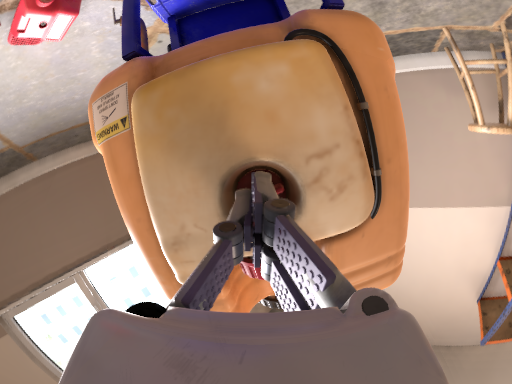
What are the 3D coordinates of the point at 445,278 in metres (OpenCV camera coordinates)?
(1.458, 0.666, 0.873)

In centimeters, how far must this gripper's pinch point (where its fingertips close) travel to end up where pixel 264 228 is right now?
4.1

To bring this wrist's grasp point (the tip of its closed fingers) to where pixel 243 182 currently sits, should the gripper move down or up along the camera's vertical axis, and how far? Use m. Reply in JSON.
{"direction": "up", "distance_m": 0.020}

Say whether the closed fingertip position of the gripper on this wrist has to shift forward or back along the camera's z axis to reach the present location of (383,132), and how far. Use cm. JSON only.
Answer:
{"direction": "forward", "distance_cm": 1.9}

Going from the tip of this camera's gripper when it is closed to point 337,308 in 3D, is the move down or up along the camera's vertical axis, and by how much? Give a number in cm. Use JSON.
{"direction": "down", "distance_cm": 1.7}

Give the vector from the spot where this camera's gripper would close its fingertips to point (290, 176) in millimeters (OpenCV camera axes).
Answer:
(28, -24, 12)

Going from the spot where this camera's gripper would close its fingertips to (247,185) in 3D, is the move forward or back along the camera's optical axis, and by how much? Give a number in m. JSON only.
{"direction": "forward", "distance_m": 0.029}

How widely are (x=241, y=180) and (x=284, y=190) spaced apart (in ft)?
0.121

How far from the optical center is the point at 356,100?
5.60 inches

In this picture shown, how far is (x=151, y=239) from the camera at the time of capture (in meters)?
0.177

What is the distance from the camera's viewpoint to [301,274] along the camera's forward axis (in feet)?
0.204

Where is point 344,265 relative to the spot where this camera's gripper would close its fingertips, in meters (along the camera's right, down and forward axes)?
(0.098, 0.067, 0.055)

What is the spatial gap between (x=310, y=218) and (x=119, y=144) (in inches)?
7.37

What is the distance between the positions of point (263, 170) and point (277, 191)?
0.022 m

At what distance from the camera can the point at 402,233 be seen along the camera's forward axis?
0.177 metres

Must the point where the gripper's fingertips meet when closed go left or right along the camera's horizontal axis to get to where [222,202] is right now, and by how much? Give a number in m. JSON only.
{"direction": "left", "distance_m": 0.023}

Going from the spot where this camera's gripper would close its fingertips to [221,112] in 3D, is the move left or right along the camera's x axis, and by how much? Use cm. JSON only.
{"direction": "left", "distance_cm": 2.0}

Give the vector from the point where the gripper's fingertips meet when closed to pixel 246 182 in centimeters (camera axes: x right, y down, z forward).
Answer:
(-0.6, -2.0, 2.9)

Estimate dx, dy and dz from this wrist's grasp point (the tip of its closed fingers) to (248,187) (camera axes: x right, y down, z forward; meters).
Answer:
(-0.004, -0.016, 0.028)

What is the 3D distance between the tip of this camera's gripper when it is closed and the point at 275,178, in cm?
4.1
